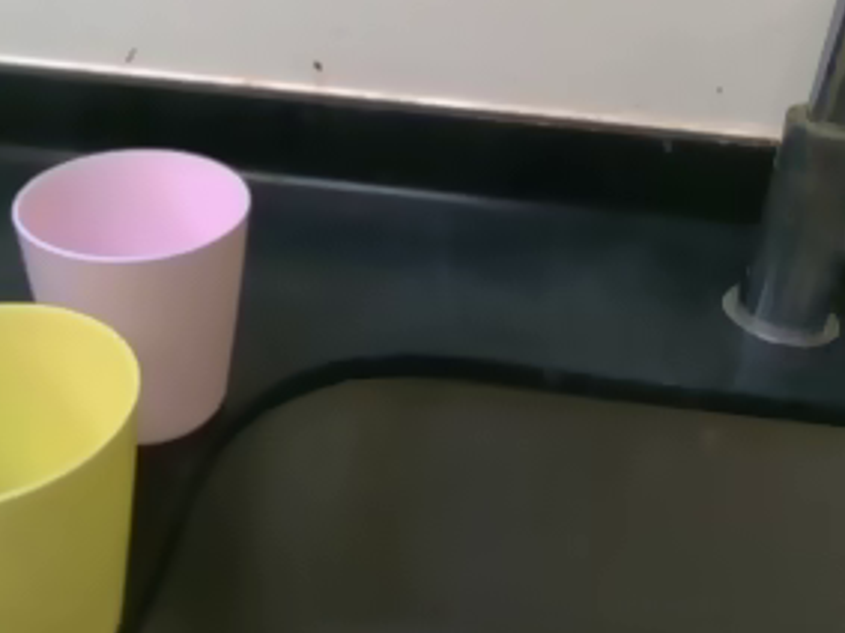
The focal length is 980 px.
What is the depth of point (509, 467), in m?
0.346
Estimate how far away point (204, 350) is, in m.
0.325
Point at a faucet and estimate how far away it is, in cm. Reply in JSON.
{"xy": [840, 216], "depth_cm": 38.6}
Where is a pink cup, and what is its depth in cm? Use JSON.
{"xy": [132, 216], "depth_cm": 34.8}
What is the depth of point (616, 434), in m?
0.363
